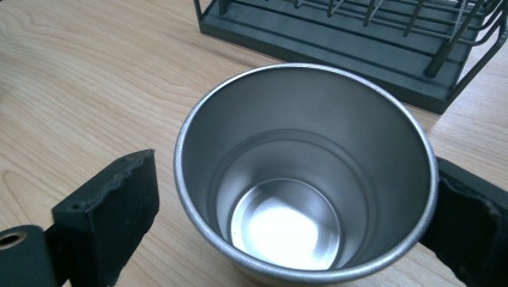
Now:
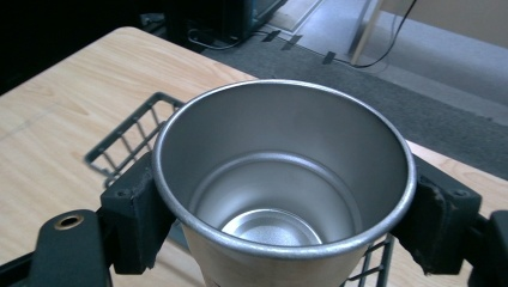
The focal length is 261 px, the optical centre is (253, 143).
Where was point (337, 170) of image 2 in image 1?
moved
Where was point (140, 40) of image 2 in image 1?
out of view
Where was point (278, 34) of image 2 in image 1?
out of view
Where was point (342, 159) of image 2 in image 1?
moved
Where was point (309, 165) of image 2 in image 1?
moved
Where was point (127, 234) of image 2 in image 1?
on the gripper
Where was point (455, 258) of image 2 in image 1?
on the gripper
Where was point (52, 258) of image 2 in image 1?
on the gripper
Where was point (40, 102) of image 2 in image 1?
out of view
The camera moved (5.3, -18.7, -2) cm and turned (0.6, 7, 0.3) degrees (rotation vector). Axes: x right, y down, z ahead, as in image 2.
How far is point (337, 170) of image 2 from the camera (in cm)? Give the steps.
Match in image 1: it moved, so can't triangulate
Depth by eye ≈ 10.3 cm
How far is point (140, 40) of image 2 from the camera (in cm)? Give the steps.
Match in image 1: out of view, so can't triangulate
Depth by eye ≈ 47.0 cm
